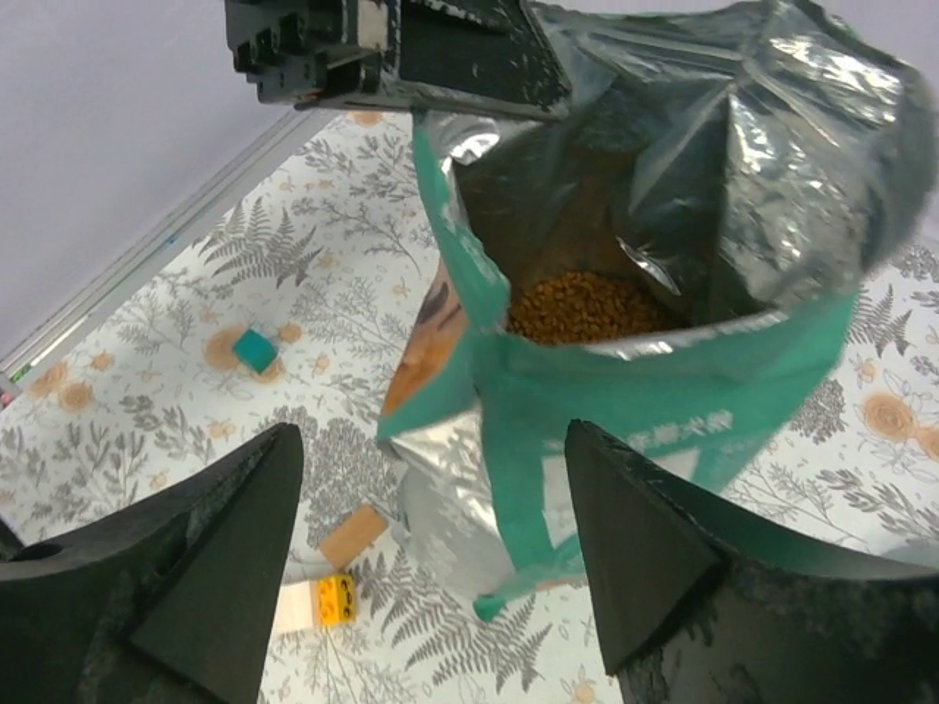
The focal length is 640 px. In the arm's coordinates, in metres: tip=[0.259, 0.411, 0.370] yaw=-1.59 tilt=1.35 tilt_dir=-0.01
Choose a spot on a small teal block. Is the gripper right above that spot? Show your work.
Small teal block: at (254, 351)
Where the gripper would land: (469, 605)
Gap right in the picture ≈ -0.181 m
Gap up in the picture ≈ 0.209 m
Picture right, in the arm's axes = (cos(yaw), sin(yaw)) = (cos(-1.59), sin(-1.59)) = (-0.019, -1.000)
Picture up, in the arm's axes = (-sin(yaw), cos(yaw)) = (1.000, -0.019)
Move = gap right · picture right + gap up · picture up = -0.181 · (-0.019, -1.000) + 0.209 · (1.000, -0.019) = (0.212, 0.177) m
Goal = tip + move = (0.259, 0.411) + (0.212, 0.177) = (0.471, 0.588) m
Distance to move = √(0.212² + 0.177²) = 0.276 m
Lined up (within 0.02 m)? 0.276 ≥ 0.02, so no
